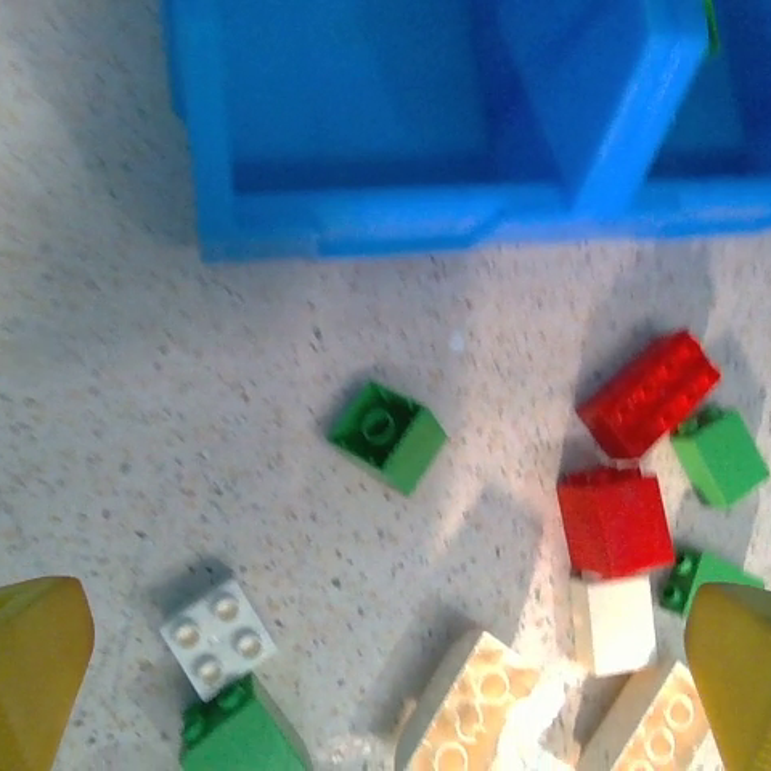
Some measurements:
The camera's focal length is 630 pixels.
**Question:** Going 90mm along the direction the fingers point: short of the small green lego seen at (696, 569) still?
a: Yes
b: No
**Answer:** a

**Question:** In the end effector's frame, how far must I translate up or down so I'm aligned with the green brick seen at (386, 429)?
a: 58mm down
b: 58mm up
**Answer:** a

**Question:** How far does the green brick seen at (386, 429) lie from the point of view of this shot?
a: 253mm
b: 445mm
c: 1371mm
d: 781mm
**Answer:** a

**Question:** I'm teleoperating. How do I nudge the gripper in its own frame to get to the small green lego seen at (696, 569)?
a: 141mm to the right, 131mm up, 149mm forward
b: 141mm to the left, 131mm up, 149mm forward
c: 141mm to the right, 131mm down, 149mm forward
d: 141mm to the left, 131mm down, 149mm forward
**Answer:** c

